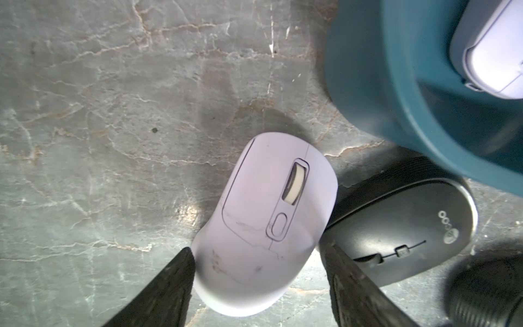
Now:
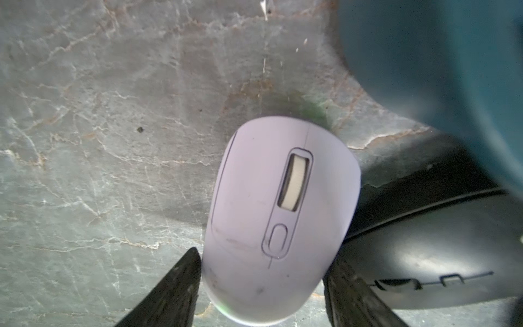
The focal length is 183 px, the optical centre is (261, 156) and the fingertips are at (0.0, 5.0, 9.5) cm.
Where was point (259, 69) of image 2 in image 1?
[264, 90]
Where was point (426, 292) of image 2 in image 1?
[386, 264]
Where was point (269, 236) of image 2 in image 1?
[272, 222]
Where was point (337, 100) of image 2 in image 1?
[320, 119]
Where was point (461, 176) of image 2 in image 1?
[402, 175]
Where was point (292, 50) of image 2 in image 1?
[290, 80]
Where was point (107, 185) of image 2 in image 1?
[106, 183]
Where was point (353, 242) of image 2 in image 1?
[333, 228]
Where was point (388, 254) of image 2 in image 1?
[358, 235]
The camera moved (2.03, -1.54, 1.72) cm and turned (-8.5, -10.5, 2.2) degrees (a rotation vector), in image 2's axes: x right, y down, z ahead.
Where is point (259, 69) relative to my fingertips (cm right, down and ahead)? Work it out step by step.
Match in image 1: (264, 90)
Lens distortion: small
Without the rotation = (264, 90) rotated by (8.5, 10.5, -2.2) degrees = (296, 55)
Parallax in x = 296 - 259 = 37 px
Pixels from centre = 296 - 261 = 35 px
Depth = (focal length × move right - pixels from centre × move ahead) / parallax = (183 × 2.03 - 35 × 1.72) / 37 = (371.49 - 60.2) / 37 = 311.29 / 37 = 8.4 cm
Right of the camera ≈ -0.1 cm
Down from the camera ≈ -3.8 cm
Offset = (right, down, depth) - fingertips = (-0.1, -3.8, 8.4) - (0.0, 5.0, 9.5) = (-0.1, -8.8, -1.1) cm
Between the fingers? no
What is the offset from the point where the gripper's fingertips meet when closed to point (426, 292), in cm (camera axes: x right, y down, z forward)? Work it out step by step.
Match in image 1: (386, 264)
Lens distortion: small
Without the rotation = (386, 264) rotated by (8.5, 10.5, -2.2) degrees = (434, 238)
Parallax in y = 238 - 292 = -54 px
Pixels from centre = 238 - 156 = 82 px
Depth = (focal length × move down - pixels from centre × move ahead) / parallax = (183 × (-1.54) - 82 × 1.72) / (-54) = (-281.82 - 141.04) / (-54) = -422.86 / (-54) = 7.8 cm
Right of the camera ≈ 7.1 cm
Down from the camera ≈ 5.5 cm
Offset = (right, down, depth) - fingertips = (7.1, 5.5, 7.8) - (0.0, 5.0, 9.5) = (7.1, 0.5, -1.7) cm
Between the fingers? no
